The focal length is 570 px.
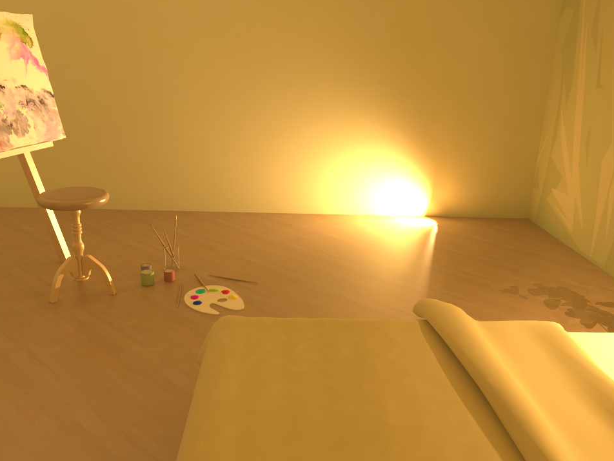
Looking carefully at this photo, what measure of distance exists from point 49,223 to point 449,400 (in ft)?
8.95

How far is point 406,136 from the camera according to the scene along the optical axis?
15.1ft

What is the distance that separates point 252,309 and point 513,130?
2.84m

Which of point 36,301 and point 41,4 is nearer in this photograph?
point 36,301

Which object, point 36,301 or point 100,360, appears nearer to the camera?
point 100,360

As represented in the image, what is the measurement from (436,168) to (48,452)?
3635 mm

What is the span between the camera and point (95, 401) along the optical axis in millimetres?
2162

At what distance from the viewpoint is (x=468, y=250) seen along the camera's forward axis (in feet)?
13.2

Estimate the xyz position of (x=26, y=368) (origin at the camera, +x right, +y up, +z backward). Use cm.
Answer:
(-117, -57, -236)

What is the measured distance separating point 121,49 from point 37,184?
1.51m

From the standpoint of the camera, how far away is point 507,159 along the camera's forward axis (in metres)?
4.71

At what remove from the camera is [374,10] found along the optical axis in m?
4.32

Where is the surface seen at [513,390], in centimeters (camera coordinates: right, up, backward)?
(52, -41, -146)

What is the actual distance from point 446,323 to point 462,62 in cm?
318

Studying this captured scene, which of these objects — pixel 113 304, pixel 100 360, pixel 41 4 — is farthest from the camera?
pixel 41 4

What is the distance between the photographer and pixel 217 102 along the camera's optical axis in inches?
176

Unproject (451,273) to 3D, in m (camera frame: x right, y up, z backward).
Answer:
(0.90, -0.27, -3.58)

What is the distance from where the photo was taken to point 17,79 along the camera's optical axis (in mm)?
3158

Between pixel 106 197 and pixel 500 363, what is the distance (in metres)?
2.14

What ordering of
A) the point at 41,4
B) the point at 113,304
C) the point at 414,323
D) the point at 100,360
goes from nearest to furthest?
1. the point at 414,323
2. the point at 100,360
3. the point at 113,304
4. the point at 41,4

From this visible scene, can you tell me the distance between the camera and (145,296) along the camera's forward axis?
10.2ft

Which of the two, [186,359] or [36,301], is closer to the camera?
[186,359]

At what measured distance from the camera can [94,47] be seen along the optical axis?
4310 mm
